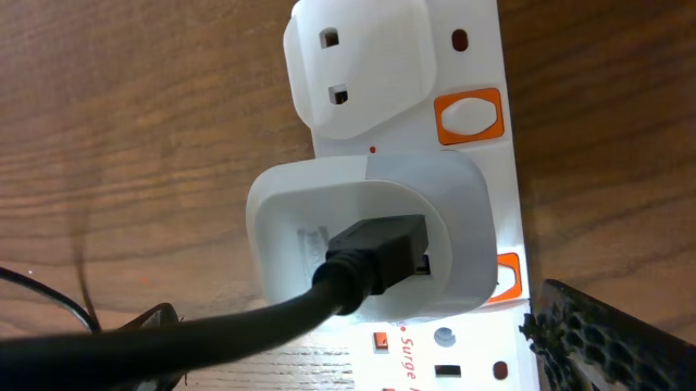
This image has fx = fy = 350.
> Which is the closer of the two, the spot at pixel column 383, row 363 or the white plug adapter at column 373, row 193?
white plug adapter at column 373, row 193
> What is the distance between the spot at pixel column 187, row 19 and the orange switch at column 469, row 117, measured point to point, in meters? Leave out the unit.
0.133
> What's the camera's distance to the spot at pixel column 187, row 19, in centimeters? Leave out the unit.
15.9
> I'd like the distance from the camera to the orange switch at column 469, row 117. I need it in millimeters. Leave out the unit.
108
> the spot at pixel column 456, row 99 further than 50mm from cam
Yep
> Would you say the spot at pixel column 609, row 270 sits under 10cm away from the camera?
Nope
